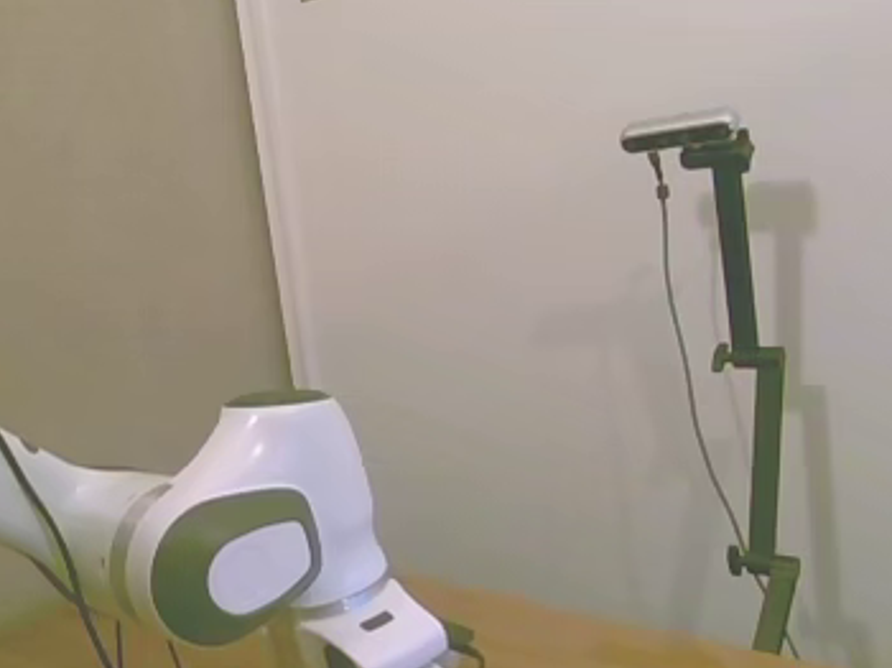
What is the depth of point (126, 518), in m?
0.585
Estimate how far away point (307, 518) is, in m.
0.589
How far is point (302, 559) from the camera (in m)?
0.586
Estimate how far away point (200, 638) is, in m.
0.562
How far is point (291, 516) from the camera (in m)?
0.578
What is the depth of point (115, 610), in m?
0.604
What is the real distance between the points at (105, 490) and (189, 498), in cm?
9.1
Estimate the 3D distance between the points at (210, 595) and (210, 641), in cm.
3.2
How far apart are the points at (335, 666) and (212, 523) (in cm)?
13.2
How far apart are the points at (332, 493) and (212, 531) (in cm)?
9.2
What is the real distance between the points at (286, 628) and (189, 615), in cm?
10.2
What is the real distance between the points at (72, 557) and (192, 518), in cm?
11.3
